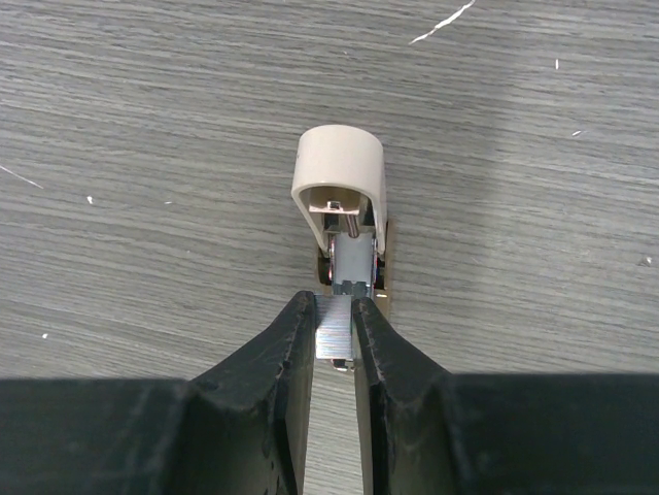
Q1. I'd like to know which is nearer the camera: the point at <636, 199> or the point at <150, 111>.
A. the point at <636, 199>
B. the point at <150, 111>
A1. A

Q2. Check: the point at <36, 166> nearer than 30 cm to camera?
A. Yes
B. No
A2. A

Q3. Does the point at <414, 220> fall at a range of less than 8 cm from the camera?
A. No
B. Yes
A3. A

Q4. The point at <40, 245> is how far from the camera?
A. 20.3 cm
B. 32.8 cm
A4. A

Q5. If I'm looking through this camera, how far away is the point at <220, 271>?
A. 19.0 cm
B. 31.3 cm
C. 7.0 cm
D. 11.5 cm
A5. A

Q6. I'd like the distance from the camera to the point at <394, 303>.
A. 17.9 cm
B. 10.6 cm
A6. A

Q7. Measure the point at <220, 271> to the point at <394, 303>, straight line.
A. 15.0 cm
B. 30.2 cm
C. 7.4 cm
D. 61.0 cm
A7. C

